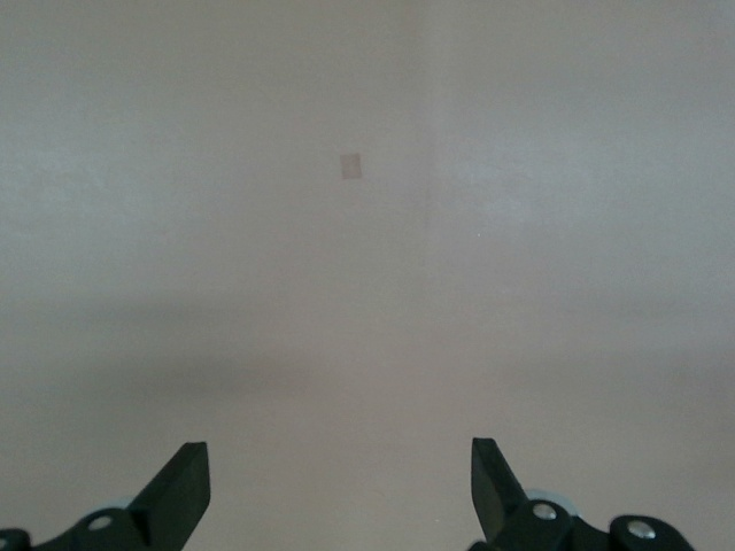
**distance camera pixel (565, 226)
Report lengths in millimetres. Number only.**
550

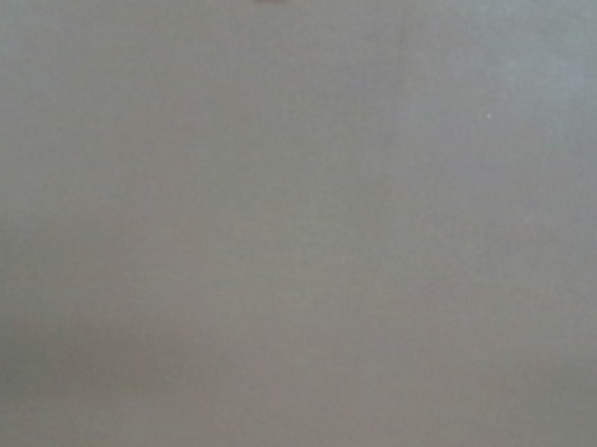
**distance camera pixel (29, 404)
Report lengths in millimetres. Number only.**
568

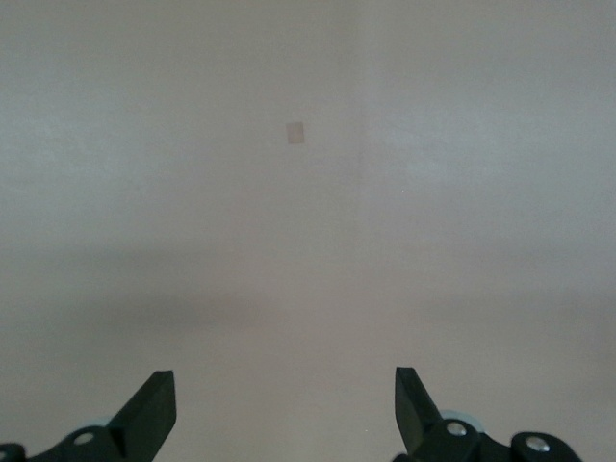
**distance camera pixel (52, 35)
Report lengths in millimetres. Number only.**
488

